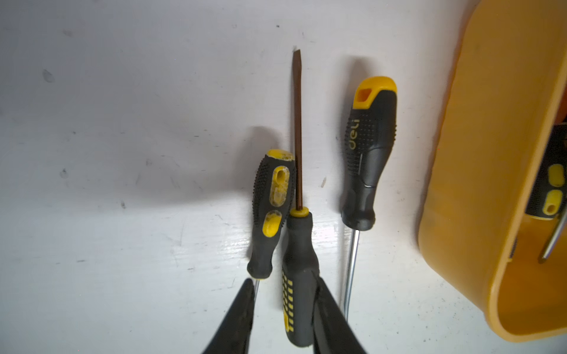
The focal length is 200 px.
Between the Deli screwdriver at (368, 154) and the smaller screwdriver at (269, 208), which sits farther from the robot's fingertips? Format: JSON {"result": "Deli screwdriver"}
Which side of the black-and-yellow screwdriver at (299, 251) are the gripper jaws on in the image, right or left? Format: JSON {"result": "left"}
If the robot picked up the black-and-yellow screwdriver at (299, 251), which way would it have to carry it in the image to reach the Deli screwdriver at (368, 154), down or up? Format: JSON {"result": "up"}
